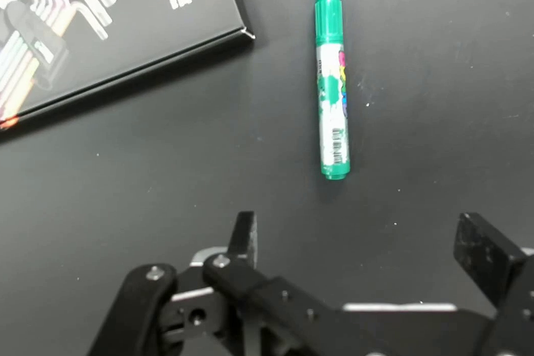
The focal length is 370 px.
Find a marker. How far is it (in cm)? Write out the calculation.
Position in the image: (334, 99)
Opposite edges: (318, 89), (345, 88)
Size in the image = √((345 − 318)² + (89 − 88)²) = 27 px
Physical size ≈ 1.7 cm
Distance = focal length × physical size ÷ size in the image = 370 × 1.7 ÷ 27 = 23.3 cm
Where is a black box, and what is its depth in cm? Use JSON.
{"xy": [104, 45], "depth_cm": 22.0}
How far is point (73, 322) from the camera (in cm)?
32.0
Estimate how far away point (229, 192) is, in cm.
27.6
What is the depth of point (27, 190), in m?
0.29
